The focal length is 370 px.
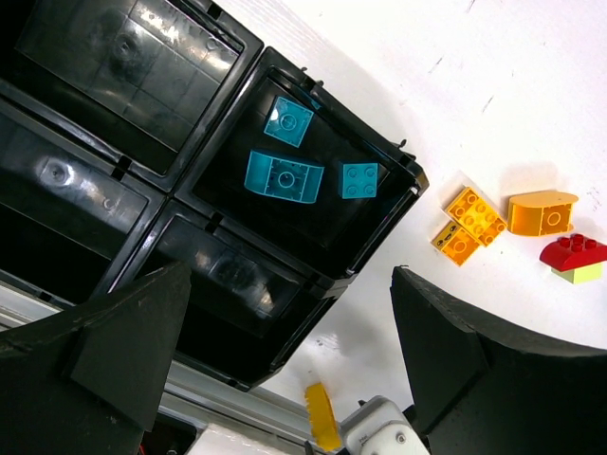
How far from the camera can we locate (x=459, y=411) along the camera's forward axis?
3.34 inches

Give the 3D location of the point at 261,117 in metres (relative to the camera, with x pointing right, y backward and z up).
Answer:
(-0.037, -0.322, 0.099)

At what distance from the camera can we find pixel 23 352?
6.2 centimetres

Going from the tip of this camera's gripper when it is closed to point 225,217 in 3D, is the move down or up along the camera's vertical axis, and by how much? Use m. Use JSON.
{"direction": "up", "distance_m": 0.026}

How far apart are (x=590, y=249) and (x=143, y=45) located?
46.8 centimetres

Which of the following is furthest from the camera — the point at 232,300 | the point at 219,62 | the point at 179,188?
the point at 232,300

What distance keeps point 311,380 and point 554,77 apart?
0.401 m

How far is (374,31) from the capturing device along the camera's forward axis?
313mm

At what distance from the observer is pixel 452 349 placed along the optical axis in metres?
0.088

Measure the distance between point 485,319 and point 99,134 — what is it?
0.254m

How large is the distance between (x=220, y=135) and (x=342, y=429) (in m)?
0.208

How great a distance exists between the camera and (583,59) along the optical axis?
0.345 meters

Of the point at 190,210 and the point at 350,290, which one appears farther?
the point at 350,290

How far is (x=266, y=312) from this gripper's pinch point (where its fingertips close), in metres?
0.253

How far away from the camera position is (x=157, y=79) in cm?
30.2

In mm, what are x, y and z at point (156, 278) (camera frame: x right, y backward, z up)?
(-48, -121, -15)

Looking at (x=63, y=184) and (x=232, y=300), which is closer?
(x=63, y=184)

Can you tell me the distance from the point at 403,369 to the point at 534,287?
0.180m

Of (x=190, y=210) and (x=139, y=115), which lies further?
(x=139, y=115)

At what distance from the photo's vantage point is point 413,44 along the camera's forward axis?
1.052ft

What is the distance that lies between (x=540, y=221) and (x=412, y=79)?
0.592ft

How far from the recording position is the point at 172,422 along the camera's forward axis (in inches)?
16.46

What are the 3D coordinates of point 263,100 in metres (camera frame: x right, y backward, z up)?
(-0.034, -0.317, 0.112)

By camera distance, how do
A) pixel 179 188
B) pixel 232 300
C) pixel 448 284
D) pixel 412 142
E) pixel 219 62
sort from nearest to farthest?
pixel 179 188
pixel 219 62
pixel 412 142
pixel 232 300
pixel 448 284

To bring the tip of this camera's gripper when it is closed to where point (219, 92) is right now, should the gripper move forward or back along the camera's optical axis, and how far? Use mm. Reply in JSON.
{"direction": "forward", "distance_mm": 92}

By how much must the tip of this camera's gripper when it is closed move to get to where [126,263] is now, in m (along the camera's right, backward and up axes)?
(-0.123, -0.122, -0.008)

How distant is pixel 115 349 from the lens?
92 mm
